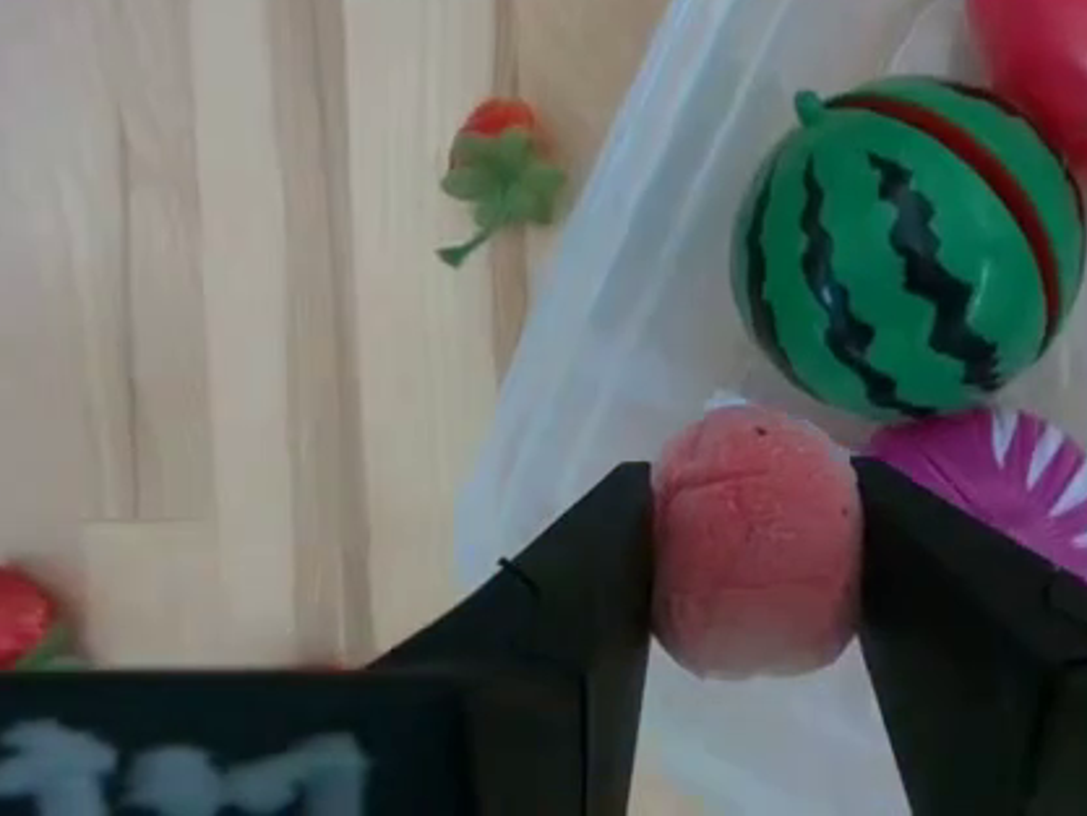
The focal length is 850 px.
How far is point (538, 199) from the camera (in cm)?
20.2
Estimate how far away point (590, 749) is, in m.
0.06
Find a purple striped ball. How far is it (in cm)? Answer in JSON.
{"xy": [994, 460], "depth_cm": 15.1}
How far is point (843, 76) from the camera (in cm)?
19.3
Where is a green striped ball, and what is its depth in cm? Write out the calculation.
Pixel: (908, 241)
Endpoints: (831, 404), (986, 94)
Apparent size = √((986 − 831)² + (404 − 94)²) = 347 px
Actual size ≈ 5.8 cm
Depth = focal length × actual size / apparent size = 850 × 5.8 / 347 = 14.2 cm
